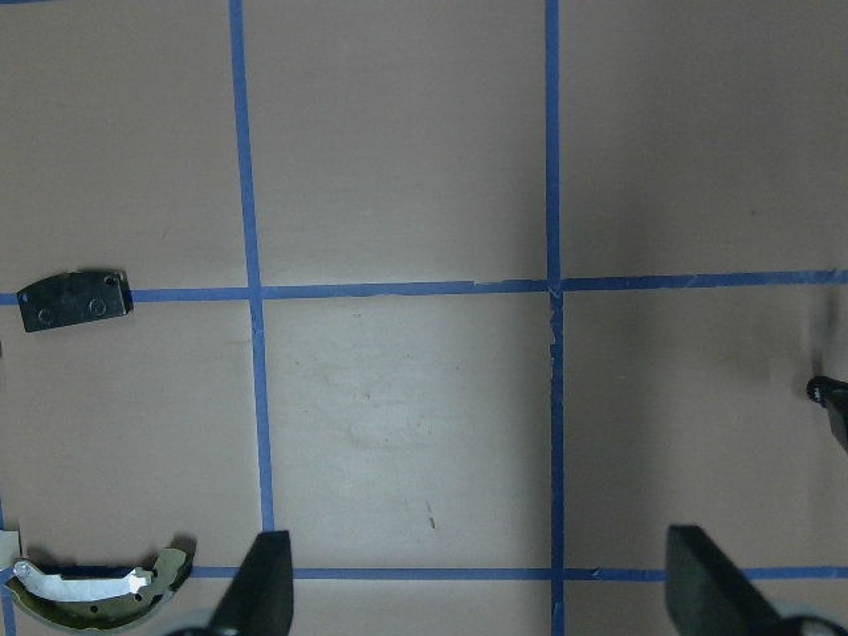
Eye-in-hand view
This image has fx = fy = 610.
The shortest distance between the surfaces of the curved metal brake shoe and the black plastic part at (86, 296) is 19.1 cm.
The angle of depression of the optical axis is 83 deg.
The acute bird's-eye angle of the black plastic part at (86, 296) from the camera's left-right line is 10 deg.
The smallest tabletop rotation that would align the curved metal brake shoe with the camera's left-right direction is 6 deg.
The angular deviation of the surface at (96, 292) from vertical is 87 deg.
